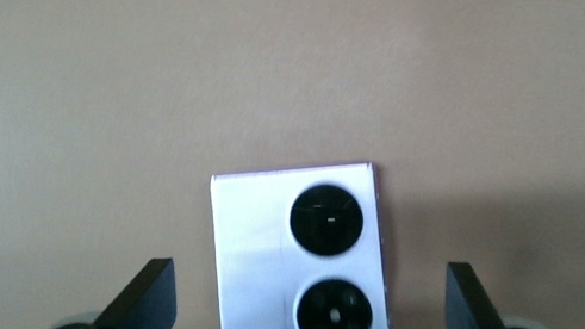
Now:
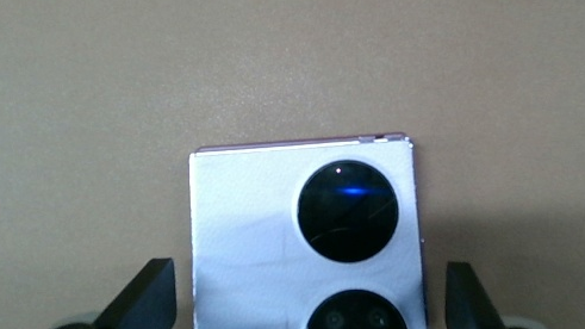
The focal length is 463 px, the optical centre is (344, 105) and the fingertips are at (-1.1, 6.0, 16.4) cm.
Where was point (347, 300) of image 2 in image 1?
[326, 285]
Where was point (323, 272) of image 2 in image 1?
[309, 265]
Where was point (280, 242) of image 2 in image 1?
[278, 243]
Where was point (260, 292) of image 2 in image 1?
[265, 279]
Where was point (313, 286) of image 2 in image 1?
[303, 275]
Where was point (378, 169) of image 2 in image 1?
[348, 190]
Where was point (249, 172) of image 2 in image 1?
[255, 192]
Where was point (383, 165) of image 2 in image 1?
[351, 186]
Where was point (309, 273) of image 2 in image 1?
[299, 266]
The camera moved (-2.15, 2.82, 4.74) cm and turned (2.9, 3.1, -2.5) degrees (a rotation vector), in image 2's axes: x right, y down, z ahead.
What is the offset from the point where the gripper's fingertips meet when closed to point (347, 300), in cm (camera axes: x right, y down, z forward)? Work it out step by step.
Match in image 1: (326, 285)
Lens distortion: small
Corrected for the turn = (326, 285) rotated by (-2.9, -3.1, 2.5) degrees = (292, 312)
Parallax in x = 292 - 347 = -55 px
Pixels from centre = 292 - 344 = -52 px
Depth = (focal length · move right - pixels from centre · move ahead) / parallax = (463 · (-2.15) - (-52) · 4.74) / (-55) = (-995.45 - (-246.48)) / (-55) = -748.97 / (-55) = 13.6 cm
Right of the camera = (x - centre x) · depth / focal length = (347 - 344) · 13.6 / 463 = 0.1 cm
Down from the camera = (y - centre y) · depth / focal length = (300 - 105) · 13.6 / 463 = 5.7 cm
Offset = (right, down, depth) - fingertips = (0.1, 5.7, 13.6) - (-1.1, 6.0, 16.4) = (1.2, -0.3, -2.8) cm
Between the fingers? maybe
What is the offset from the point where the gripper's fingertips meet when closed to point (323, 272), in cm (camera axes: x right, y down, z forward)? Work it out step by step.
Match in image 1: (309, 265)
Lens distortion: small
Corrected for the turn = (309, 265) rotated by (-2.9, -3.1, 2.5) degrees = (275, 290)
Parallax in x = 275 - 323 = -48 px
Pixels from centre = 275 - 344 = -69 px
Depth = (focal length · move right - pixels from centre · move ahead) / parallax = (463 · (-2.15) - (-69) · 4.74) / (-48) = (-995.45 - (-327.06)) / (-48) = -668.39 / (-48) = 13.9 cm
Right of the camera = (x - centre x) · depth / focal length = (323 - 344) · 13.9 / 463 = -0.6 cm
Down from the camera = (y - centre y) · depth / focal length = (272 - 105) · 13.9 / 463 = 5.0 cm
Offset = (right, down, depth) - fingertips = (-0.6, 5.0, 13.9) - (-1.1, 6.0, 16.4) = (0.5, -1.0, -2.5) cm
Between the fingers? maybe
